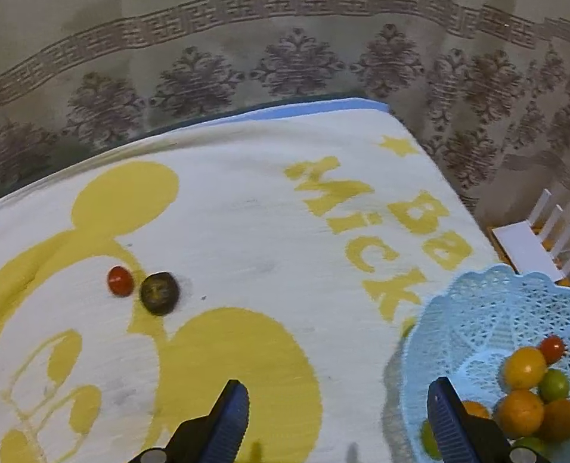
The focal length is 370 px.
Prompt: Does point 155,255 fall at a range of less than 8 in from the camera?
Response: no

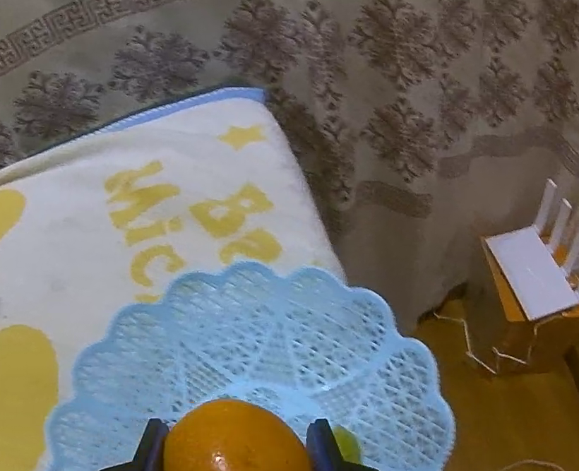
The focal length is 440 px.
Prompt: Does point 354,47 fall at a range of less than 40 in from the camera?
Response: yes

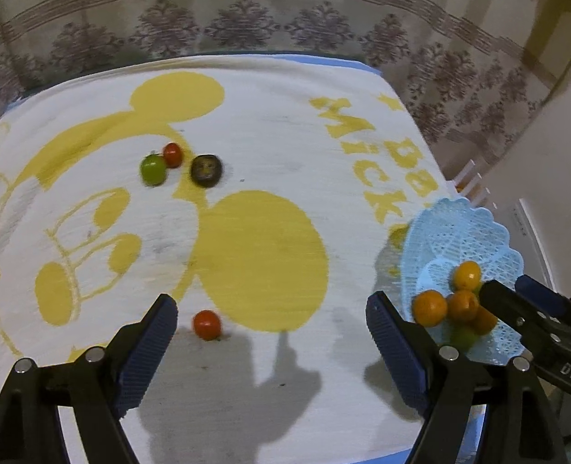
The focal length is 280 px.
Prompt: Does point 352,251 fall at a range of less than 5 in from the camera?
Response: no

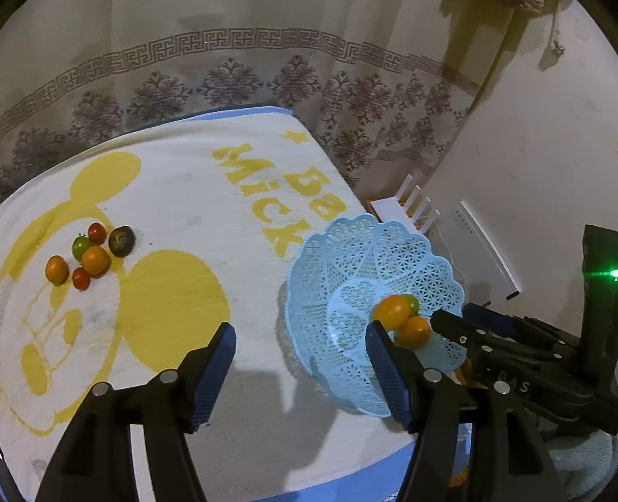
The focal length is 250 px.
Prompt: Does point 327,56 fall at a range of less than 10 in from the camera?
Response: no

